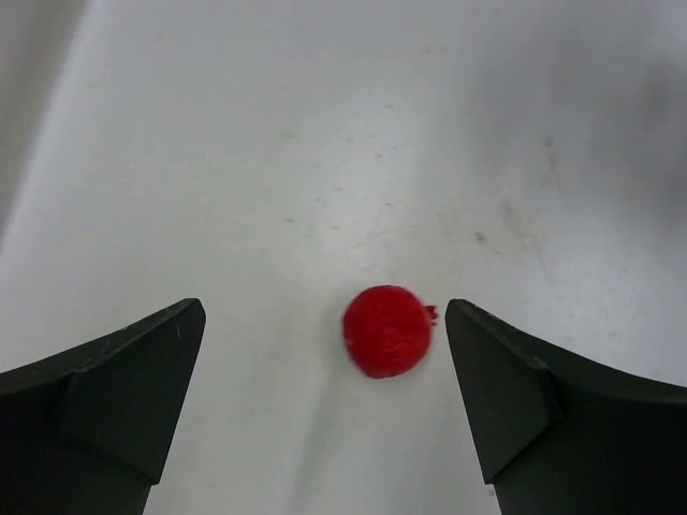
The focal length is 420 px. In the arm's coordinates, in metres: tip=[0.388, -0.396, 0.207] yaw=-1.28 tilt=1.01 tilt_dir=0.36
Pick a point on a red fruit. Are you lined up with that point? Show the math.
Red fruit: at (388, 330)
Going straight down, the gripper lands at: (351, 314)
Gap right in the picture ≈ 0.026 m
Gap up in the picture ≈ -0.012 m
Picture right, in the arm's axes = (cos(yaw), sin(yaw)) = (cos(-1.28), sin(-1.28)) = (0.287, -0.958)
Picture up, in the arm's axes = (-sin(yaw), cos(yaw)) = (0.958, 0.287)
Move = gap right * picture right + gap up * picture up = 0.026 * (0.287, -0.958) + (-0.012) * (0.958, 0.287) = (-0.004, -0.028) m
New position = tip + move = (0.388, -0.396) + (-0.004, -0.028) = (0.384, -0.424) m
Length of the move = sqrt((-0.004)^2 + (-0.028)^2) = 0.028 m
Lined up (within 0.02 m)? 0.028 >= 0.02, so no
